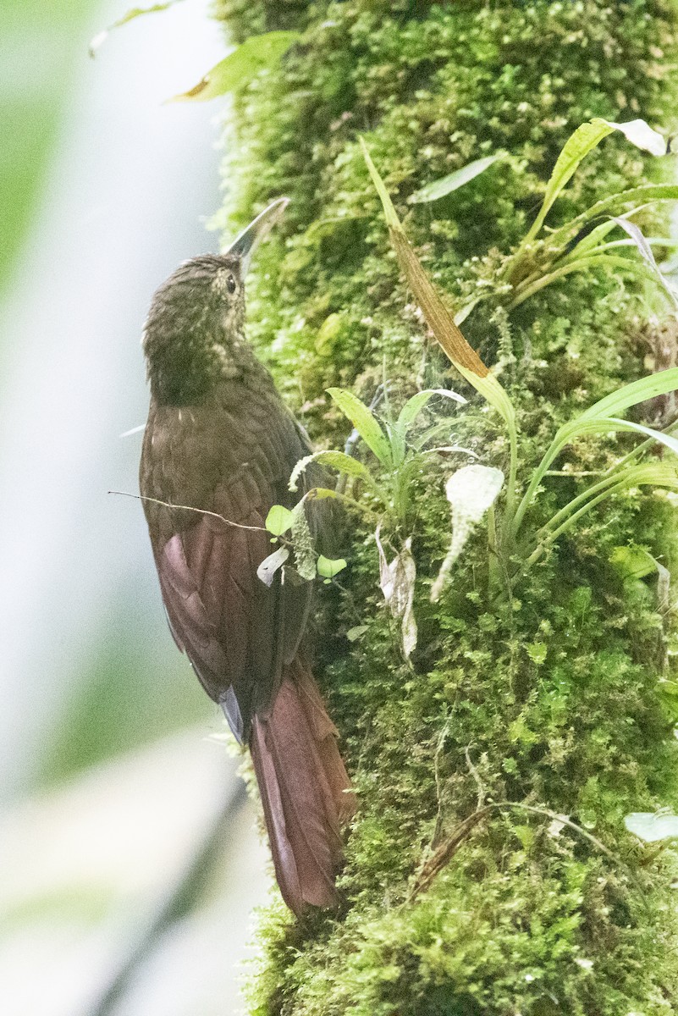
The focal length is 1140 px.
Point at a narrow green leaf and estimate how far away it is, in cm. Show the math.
Location: (449, 330)
Endpoints: (361, 138), (513, 513)
Apparent size = sqrt((513 - 361)^2 + (513 - 138)^2) = 405 px
True size: about 11.9 cm
Depth = focal length * true size / apparent size = 1140 * 11.9 / 405 = 33.5 cm
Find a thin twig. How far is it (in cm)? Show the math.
Location: (477, 817)
Endpoints: (427, 862), (603, 843)
Apparent size = sqrt((603 - 427)^2 + (862 - 843)^2) = 177 px
True size: about 4.9 cm
Depth = focal length * true size / apparent size = 1140 * 4.9 / 177 = 31.6 cm
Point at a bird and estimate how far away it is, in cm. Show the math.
Location: (225, 549)
Endpoints: (184, 264), (306, 909)
Apparent size = sqrt((306 - 184)^2 + (909 - 264)^2) = 656 px
True size: about 21.5 cm
Depth = focal length * true size / apparent size = 1140 * 21.5 / 656 = 37.4 cm
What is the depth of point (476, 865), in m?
0.311
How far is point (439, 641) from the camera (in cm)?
34.0
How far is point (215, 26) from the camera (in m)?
0.487
